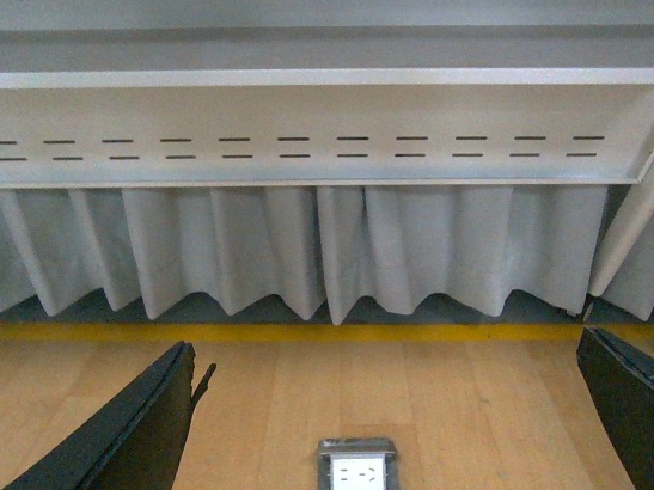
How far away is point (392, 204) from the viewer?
850 millimetres

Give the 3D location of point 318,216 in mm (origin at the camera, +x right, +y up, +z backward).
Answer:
(-14, 49, -828)

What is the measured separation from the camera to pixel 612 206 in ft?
2.785

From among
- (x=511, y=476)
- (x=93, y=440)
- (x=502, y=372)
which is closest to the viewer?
(x=93, y=440)

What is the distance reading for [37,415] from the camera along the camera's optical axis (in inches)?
31.69

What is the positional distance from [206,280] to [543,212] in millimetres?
649

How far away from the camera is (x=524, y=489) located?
67.7 cm

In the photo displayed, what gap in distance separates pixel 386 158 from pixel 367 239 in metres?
0.185

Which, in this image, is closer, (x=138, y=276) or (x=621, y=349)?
(x=621, y=349)

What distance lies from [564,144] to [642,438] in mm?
750

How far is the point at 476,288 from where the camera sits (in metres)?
0.892

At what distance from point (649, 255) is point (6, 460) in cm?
115.2

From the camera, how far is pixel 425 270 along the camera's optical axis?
933 mm

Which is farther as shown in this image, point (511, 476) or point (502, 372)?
point (502, 372)

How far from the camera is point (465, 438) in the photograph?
752 mm

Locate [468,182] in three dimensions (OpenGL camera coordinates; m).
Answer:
(0.237, 0.106, -0.798)

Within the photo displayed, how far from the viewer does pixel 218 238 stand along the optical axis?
0.858 metres
